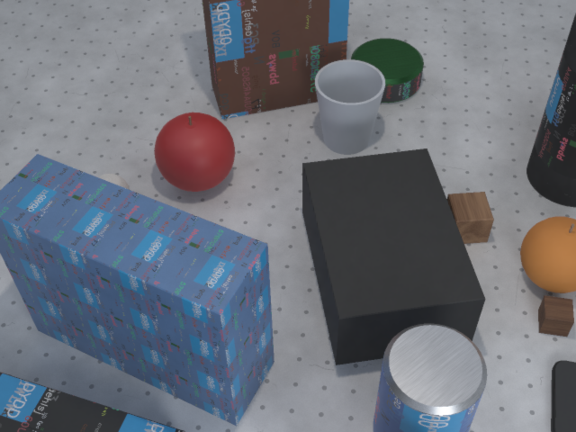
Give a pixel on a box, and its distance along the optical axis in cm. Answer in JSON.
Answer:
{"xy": [140, 284], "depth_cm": 53.1}

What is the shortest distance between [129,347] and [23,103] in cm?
41.2

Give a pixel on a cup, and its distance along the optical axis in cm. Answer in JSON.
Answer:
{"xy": [348, 118], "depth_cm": 78.8}

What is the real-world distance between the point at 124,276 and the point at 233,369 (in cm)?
11.0

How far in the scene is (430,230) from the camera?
2.201 feet

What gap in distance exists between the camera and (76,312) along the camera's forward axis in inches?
24.53

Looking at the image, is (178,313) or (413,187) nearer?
(178,313)

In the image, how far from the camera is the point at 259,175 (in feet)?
2.695

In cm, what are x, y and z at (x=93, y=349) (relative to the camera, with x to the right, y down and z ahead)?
(-16.9, 11.6, 66.4)

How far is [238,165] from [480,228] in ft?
0.872

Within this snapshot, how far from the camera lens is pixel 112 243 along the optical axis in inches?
21.56

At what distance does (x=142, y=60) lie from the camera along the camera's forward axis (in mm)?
953

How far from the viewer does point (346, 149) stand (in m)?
0.832

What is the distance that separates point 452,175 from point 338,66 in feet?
0.551

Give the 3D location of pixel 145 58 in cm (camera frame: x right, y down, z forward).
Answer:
(-17.8, -19.6, 95.5)

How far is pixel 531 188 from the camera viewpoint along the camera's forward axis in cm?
80.3

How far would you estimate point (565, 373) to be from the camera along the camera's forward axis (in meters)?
0.653

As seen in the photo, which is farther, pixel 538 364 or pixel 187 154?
pixel 187 154
